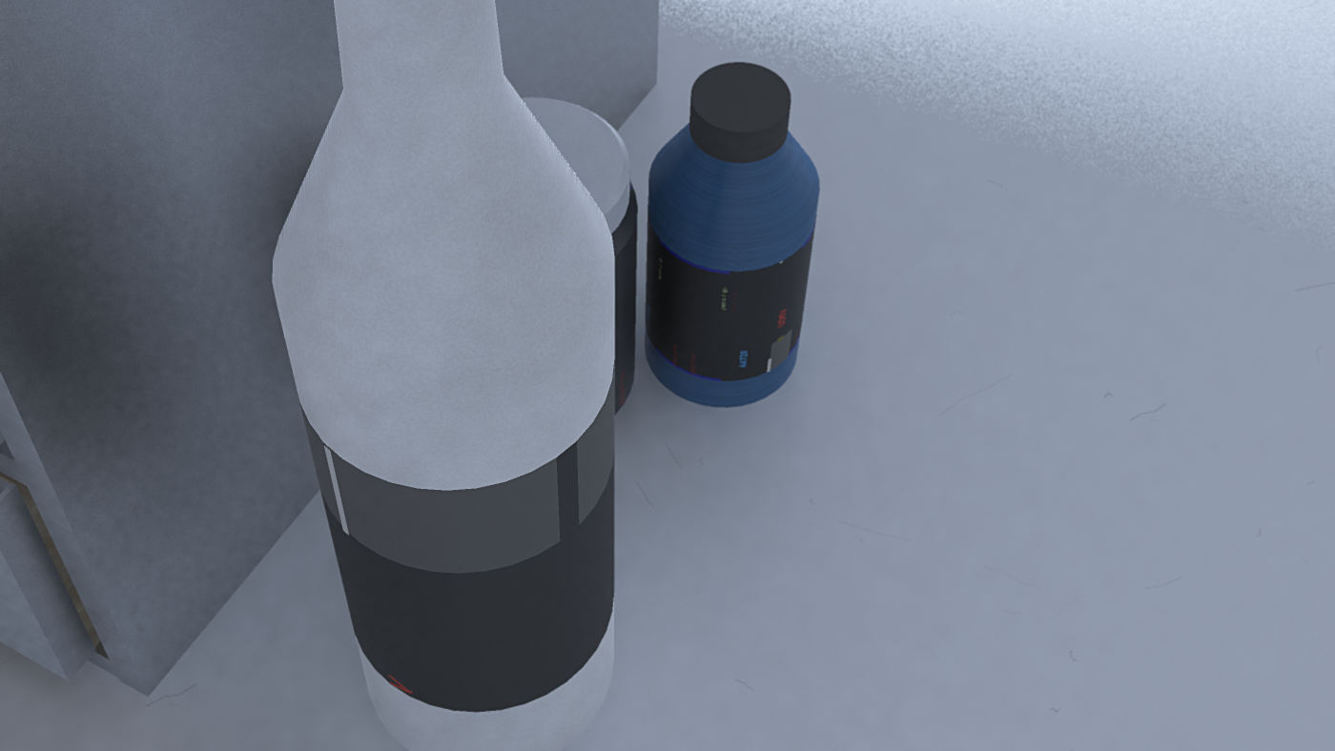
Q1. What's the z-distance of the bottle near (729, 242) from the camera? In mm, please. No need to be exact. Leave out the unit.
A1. 532

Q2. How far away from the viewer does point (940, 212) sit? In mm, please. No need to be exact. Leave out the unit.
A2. 657

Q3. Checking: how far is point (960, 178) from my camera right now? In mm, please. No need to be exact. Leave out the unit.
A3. 668

